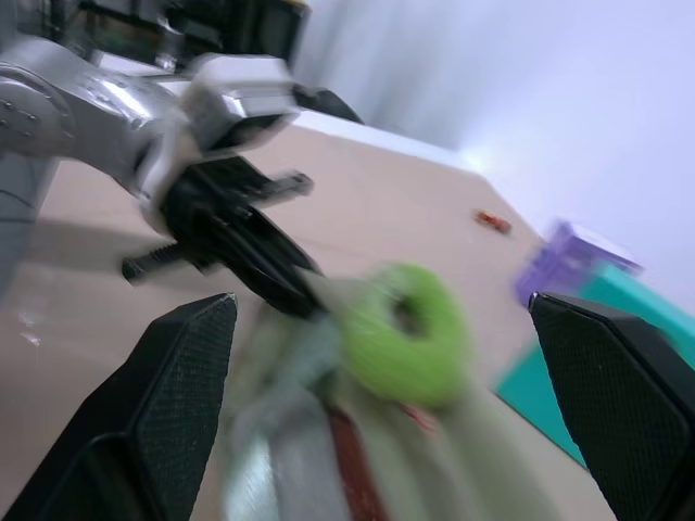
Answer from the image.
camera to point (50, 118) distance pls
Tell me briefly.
I'd estimate 23.6 centimeters.

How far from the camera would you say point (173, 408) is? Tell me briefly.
Close to 6.7 centimeters.

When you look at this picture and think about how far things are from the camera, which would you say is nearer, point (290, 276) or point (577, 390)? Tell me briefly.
Point (577, 390), it seems.

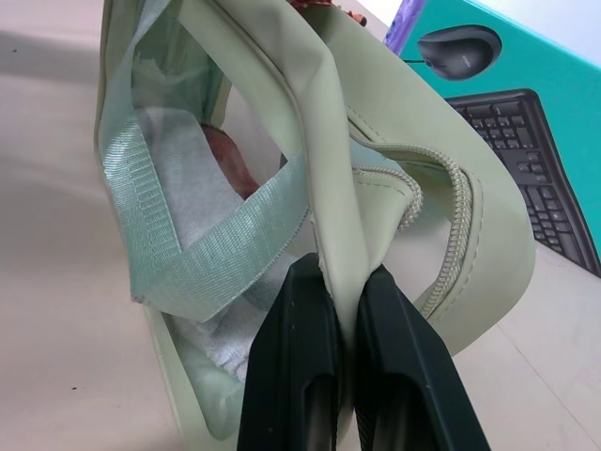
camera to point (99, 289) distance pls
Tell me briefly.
I'd estimate 20.6 centimeters.

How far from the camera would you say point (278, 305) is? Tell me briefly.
Close to 7.0 centimeters.

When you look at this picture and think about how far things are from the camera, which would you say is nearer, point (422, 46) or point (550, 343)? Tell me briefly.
Point (550, 343), it seems.

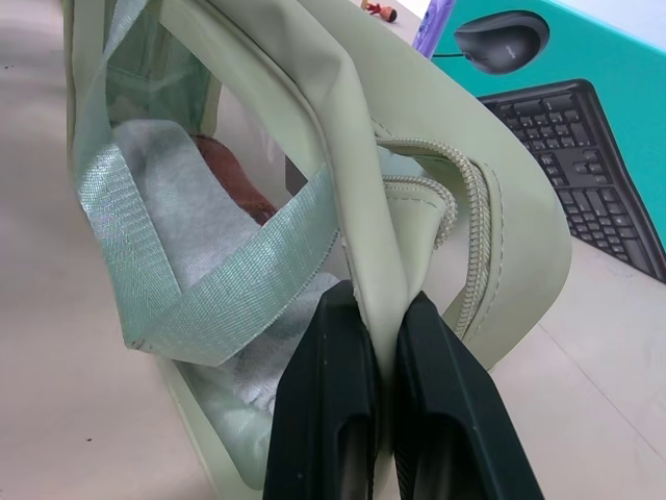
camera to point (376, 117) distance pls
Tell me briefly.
I'd estimate 11.4 centimeters.

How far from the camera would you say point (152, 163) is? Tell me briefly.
Close to 17.9 centimeters.

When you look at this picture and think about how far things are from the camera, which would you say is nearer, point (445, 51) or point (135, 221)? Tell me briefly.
Point (135, 221), it seems.

